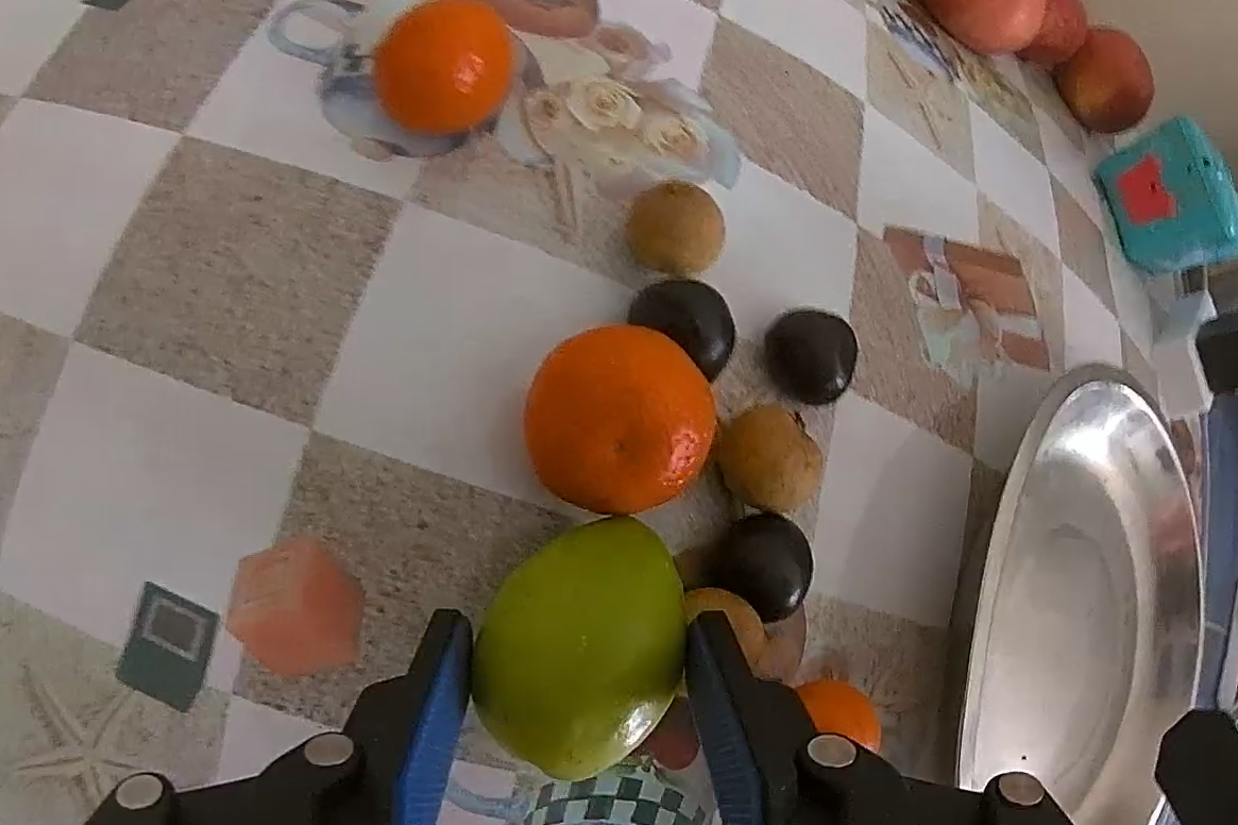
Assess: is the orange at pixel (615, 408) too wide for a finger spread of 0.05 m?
No.

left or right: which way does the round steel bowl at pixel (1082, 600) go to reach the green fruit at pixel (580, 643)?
Left.

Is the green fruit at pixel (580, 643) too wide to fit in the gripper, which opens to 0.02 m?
Yes.

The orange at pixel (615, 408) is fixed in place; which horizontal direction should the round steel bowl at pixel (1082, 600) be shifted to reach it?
Left.

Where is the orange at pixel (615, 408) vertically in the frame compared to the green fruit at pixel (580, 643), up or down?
Up.

